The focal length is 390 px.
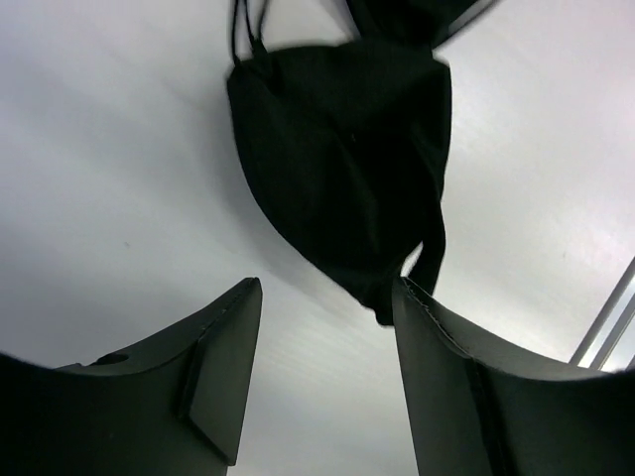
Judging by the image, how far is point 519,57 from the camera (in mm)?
245

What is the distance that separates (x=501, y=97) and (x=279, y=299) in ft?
0.62

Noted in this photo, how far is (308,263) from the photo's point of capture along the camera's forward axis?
23.5cm

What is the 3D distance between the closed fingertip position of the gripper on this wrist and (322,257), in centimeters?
6.3

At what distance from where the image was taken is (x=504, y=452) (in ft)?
0.20

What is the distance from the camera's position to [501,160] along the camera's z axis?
0.25m

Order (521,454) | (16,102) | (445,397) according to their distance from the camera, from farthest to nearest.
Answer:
1. (16,102)
2. (445,397)
3. (521,454)

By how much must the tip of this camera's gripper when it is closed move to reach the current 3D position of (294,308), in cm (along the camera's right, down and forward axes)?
(-1.8, 2.4, 8.8)

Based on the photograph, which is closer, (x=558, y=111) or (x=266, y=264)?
(x=266, y=264)

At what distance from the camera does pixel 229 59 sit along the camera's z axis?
0.21m

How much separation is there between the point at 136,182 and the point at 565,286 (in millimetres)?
290

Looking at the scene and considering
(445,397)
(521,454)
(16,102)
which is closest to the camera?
(521,454)

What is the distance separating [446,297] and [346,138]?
126 mm

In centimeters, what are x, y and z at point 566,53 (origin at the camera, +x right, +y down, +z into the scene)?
(16.0, -12.2, 25.1)

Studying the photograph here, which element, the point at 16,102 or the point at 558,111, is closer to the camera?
the point at 16,102

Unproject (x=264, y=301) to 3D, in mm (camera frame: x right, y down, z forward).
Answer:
(-35, 38, 233)

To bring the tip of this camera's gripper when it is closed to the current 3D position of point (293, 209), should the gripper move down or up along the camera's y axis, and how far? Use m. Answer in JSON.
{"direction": "up", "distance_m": 0.034}

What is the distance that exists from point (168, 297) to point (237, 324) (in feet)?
0.42

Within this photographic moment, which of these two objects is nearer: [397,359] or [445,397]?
[445,397]

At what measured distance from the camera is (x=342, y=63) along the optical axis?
0.20 m

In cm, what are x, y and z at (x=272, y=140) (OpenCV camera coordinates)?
(-2.6, -5.0, 19.7)

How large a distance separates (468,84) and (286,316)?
18.4 cm

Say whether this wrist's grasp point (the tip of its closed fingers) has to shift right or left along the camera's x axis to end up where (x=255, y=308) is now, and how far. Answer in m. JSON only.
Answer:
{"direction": "left", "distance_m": 0.025}

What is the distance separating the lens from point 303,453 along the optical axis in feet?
0.82

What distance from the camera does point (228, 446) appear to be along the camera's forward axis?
103 mm

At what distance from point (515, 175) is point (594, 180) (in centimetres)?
6.4

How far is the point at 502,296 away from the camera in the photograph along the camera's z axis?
0.871 ft
